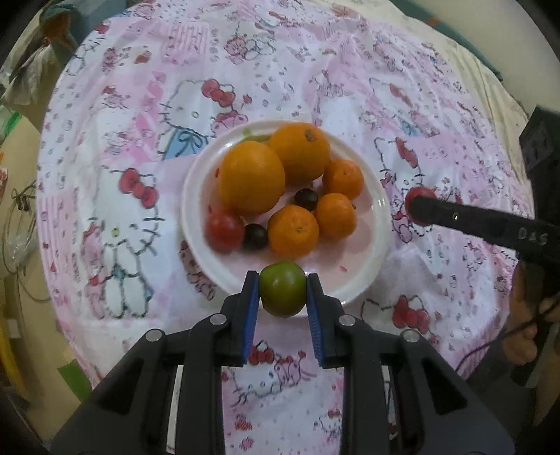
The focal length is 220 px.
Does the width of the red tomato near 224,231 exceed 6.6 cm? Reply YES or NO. NO
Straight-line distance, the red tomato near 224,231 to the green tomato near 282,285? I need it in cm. approx. 6.9 cm
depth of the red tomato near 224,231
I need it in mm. approx. 158 mm
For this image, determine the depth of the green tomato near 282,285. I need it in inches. approx. 4.4 in
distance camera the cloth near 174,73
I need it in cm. approx. 22.3 cm
